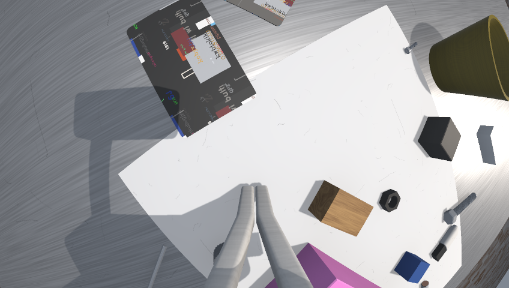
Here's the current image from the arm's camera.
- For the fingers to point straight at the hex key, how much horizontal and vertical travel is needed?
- left 71 mm; down 51 mm
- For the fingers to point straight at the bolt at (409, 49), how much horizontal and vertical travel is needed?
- right 133 mm; up 97 mm
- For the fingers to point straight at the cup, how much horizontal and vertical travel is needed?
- right 170 mm; up 99 mm
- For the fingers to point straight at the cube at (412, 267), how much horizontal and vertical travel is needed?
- right 154 mm; down 91 mm
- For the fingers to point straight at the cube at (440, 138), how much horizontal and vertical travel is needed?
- right 152 mm; up 31 mm
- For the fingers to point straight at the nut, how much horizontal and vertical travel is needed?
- right 118 mm; down 27 mm
